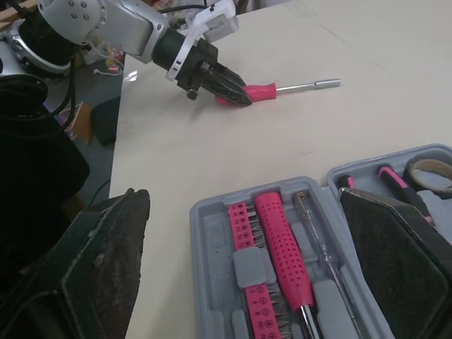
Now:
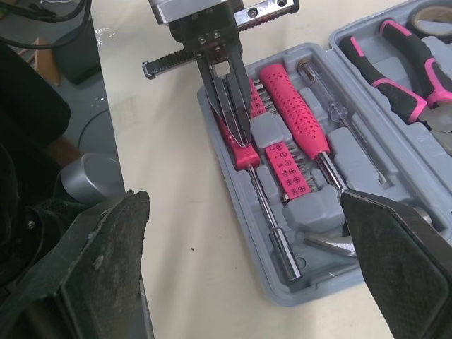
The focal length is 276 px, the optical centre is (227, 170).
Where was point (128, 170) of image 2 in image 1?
hidden
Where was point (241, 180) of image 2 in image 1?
[214, 322]
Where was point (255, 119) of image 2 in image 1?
[241, 252]
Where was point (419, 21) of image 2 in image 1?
[417, 170]
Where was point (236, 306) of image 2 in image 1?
out of view
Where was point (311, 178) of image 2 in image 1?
[289, 336]
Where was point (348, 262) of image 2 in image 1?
out of view
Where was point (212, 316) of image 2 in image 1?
out of view
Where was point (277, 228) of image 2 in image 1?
out of view
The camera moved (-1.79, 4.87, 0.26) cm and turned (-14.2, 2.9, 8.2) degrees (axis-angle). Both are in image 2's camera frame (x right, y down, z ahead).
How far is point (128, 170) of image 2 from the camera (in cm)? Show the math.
Match in image 1: hidden, so can't triangulate
Depth: about 25.6 cm
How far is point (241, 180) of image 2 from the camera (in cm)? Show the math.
Match in image 1: (214, 322)
Lens distortion: small
Corrected for the turn = (214, 322) rotated by (14.2, -2.9, -8.2) degrees = (217, 244)
Disparity in y = 244 - 180 = 64 px
Pixels from centre = 244 - 170 = 74 px
Depth = (focal length * move down - pixels from centre * move ahead) / disparity = (276 * 4.87 - 74 * 0.26) / 64 = (1344.12 - 19.24) / 64 = 1324.88 / 64 = 20.7 cm
